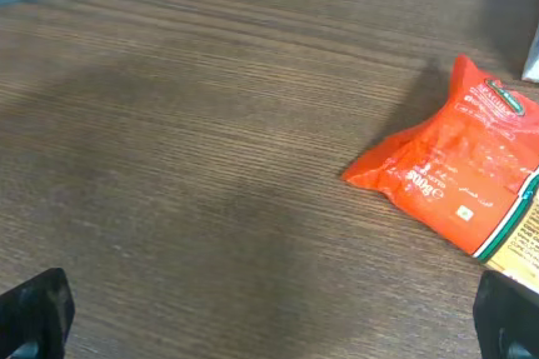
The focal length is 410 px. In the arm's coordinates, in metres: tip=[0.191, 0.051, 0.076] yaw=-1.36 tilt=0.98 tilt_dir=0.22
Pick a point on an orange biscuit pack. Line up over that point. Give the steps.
Orange biscuit pack: at (478, 161)
Spot straight below the gripper: (277, 333)
Gap right in the image ≈ 0.086 m
Gap up in the image ≈ 0.064 m
Image right, in the arm's axes = (cos(yaw), sin(yaw)) = (cos(-1.36), sin(-1.36)) = (0.209, -0.978)
Image up, in the arm's axes = (-sin(yaw), cos(yaw)) = (0.978, 0.209)
Move = gap right × image right + gap up × image up = 0.086 × (0.209, -0.978) + 0.064 × (0.978, 0.209) = (0.081, -0.071) m
Target = tip + move = (0.191, 0.051) + (0.081, -0.071) = (0.272, -0.020) m
Length of the move = √(0.081² + (-0.071)²) = 0.108 m
Lined up to begin with (within 0.02 m)? 0.108 ≥ 0.02, so no
